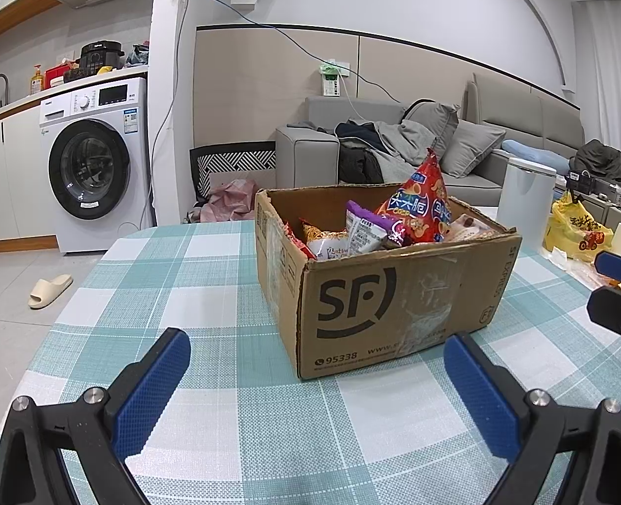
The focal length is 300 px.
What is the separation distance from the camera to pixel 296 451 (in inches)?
8.53

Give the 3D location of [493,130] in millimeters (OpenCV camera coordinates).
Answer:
(1452, -960, 1949)

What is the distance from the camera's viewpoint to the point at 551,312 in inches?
14.50

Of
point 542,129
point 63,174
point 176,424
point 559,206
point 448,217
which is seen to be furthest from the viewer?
point 542,129

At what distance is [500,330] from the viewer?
1.106 feet

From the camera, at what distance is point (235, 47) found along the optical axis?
1937mm

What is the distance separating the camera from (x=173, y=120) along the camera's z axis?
165.9 cm

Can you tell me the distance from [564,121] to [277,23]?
371.2cm

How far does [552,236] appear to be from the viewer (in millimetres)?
866

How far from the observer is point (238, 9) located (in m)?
1.795

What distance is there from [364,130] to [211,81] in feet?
4.132

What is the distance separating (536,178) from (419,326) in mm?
786

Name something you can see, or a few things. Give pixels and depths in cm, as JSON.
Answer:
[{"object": "tall red chip bag", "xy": [421, 204], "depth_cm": 31.3}, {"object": "table", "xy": [226, 280], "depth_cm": 46.4}, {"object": "washing machine", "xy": [93, 167], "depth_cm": 157.0}, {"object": "brown SF Express cardboard box", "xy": [389, 315], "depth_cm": 27.5}, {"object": "purple pack", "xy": [365, 226], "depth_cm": 28.6}, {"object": "yellow plastic bag", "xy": [577, 231], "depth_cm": 80.6}]

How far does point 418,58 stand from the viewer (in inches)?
86.95

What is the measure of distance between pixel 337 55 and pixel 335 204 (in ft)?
7.484

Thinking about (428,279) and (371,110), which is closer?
(428,279)

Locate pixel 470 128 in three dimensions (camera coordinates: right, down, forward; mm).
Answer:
(1266, -979, 2019)
